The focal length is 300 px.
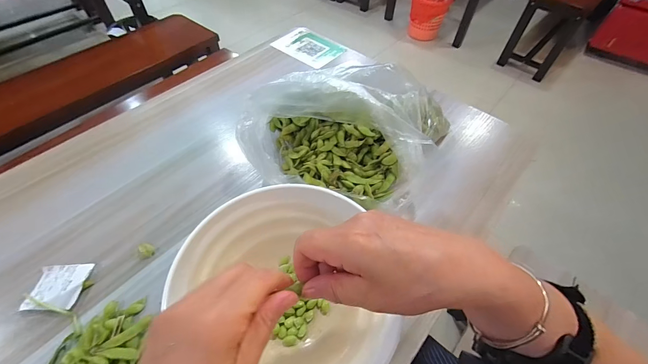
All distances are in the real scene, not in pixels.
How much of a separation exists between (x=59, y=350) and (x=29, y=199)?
0.24 metres

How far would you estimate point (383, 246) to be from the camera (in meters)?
0.18

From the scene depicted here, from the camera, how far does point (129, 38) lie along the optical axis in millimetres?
1429

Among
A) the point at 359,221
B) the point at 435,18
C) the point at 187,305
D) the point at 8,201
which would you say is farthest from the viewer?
the point at 435,18

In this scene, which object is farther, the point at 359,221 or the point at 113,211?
the point at 113,211

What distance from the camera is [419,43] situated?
2187 mm

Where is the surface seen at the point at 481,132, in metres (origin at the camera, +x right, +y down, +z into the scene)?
(0.285, -0.089, 0.543)

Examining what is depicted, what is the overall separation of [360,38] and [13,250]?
268.6 cm

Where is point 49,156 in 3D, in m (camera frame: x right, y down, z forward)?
(-0.447, -0.041, 0.489)

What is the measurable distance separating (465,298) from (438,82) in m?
2.40

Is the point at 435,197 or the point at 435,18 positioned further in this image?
the point at 435,18

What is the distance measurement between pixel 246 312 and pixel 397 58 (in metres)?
2.41

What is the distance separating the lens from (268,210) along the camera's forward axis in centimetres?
35.4

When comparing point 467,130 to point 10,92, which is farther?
point 10,92

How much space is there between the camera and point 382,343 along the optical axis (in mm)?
261

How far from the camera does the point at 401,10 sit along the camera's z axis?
2287 millimetres

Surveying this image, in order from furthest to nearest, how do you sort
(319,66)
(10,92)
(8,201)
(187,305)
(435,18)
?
(435,18) → (10,92) → (319,66) → (8,201) → (187,305)

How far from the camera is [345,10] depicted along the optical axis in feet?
8.35

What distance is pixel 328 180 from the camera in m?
0.43

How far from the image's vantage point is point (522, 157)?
48.9 centimetres

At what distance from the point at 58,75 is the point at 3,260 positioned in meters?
1.16

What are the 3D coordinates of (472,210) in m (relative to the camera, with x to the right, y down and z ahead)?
(0.217, 0.042, 0.440)

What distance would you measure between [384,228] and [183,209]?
344mm
